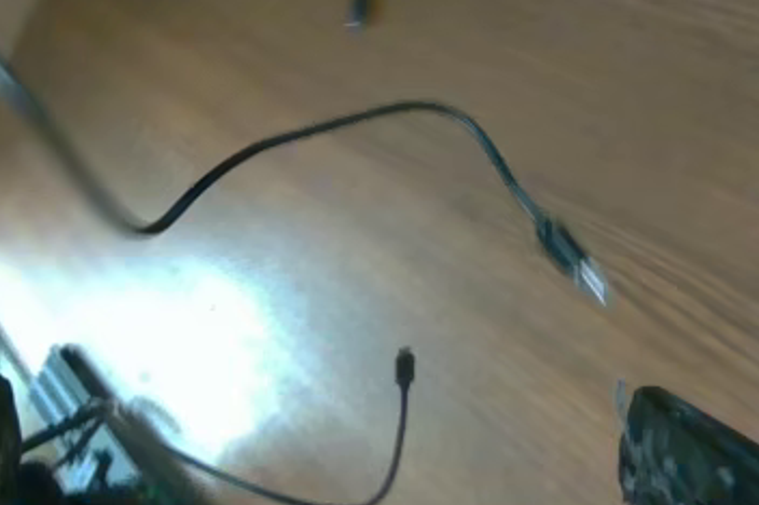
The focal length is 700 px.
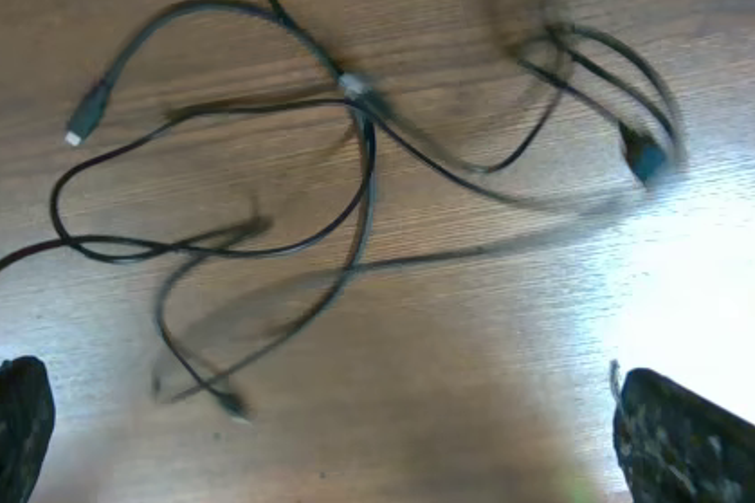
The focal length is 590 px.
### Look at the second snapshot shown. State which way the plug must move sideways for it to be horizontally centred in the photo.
right

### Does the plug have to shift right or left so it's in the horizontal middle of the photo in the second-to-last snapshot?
left

